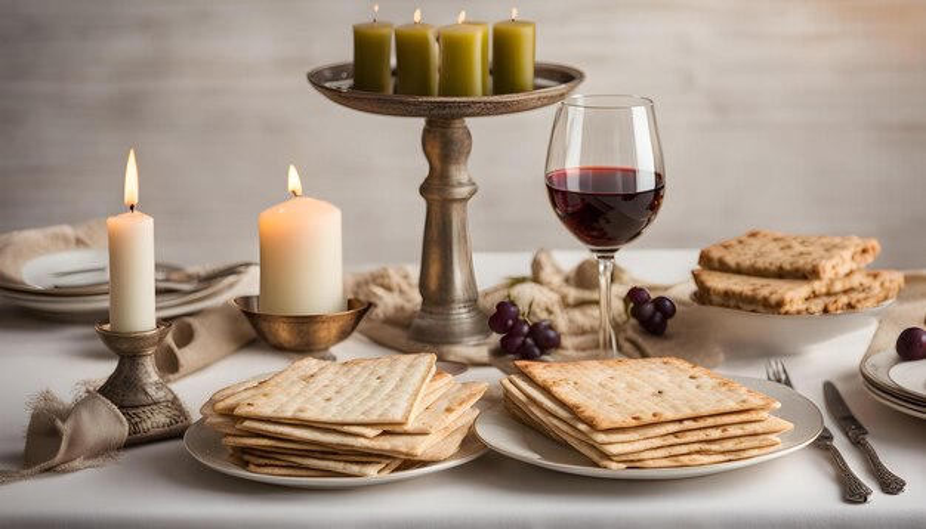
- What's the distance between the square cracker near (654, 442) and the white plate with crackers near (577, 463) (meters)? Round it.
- 0.05 m
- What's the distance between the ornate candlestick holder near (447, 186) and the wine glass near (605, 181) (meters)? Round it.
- 0.23 m
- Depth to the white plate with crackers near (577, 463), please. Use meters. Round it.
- 1.23 m
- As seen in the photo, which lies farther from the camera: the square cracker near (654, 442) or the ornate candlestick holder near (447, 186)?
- The ornate candlestick holder
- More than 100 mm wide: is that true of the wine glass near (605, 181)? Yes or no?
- No
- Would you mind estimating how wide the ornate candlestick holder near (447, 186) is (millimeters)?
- 207 mm
